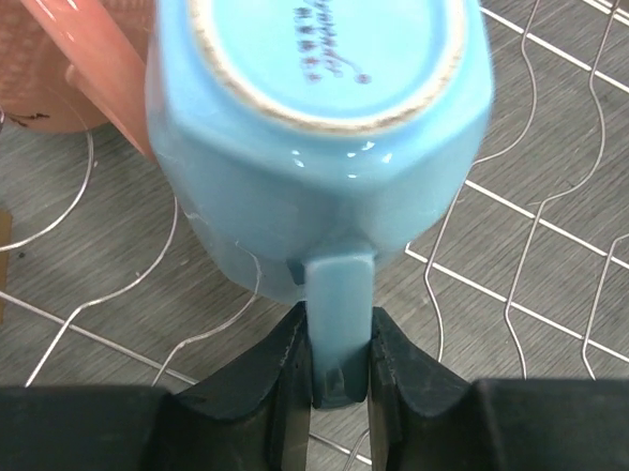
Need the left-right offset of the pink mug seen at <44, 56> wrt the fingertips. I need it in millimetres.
89 millimetres left
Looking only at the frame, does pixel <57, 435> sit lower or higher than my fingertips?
lower
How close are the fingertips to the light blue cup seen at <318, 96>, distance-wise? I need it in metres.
about 0.085 metres
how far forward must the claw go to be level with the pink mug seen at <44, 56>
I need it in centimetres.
about 5.5 centimetres
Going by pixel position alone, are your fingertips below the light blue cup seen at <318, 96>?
yes
